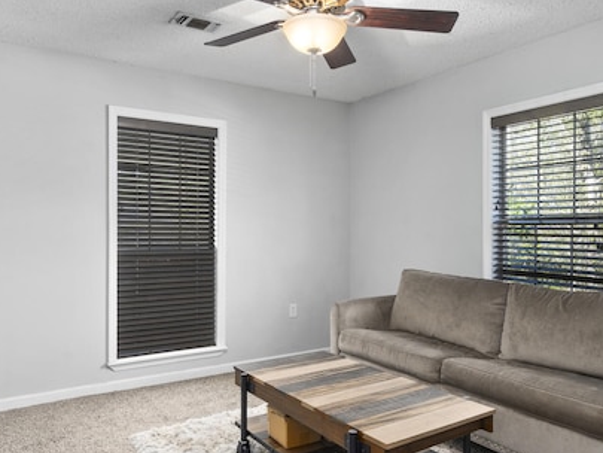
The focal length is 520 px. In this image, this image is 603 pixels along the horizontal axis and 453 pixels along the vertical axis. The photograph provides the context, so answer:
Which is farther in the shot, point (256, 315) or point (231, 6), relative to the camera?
point (256, 315)

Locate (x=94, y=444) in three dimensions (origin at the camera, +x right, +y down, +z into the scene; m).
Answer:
(-1.17, 1.24, 2.98)

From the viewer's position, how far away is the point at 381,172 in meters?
4.77

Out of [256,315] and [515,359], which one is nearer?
[515,359]

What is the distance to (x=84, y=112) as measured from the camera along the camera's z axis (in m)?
3.83

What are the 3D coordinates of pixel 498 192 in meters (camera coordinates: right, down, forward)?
(1.44, -0.24, 3.80)

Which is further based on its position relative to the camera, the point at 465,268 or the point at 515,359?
the point at 465,268

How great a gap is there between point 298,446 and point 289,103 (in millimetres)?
3155

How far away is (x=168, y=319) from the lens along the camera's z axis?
13.8ft

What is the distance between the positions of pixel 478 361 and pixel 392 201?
2.04 metres

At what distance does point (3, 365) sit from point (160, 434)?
51.7 inches

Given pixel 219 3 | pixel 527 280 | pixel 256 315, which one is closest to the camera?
pixel 219 3

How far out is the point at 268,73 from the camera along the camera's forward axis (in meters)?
4.22

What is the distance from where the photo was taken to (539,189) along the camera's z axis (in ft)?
11.5

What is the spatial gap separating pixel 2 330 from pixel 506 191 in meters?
3.62

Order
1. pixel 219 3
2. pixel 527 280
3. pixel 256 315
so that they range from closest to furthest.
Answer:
pixel 219 3 < pixel 527 280 < pixel 256 315

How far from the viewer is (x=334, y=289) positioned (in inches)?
200

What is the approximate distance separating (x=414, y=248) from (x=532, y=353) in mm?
1674

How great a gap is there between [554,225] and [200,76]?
9.53ft

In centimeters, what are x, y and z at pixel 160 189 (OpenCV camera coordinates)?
(-112, -29, 417)

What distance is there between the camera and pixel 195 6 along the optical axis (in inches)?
117

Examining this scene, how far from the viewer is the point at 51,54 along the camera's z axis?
3713 millimetres

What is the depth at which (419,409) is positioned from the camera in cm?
217
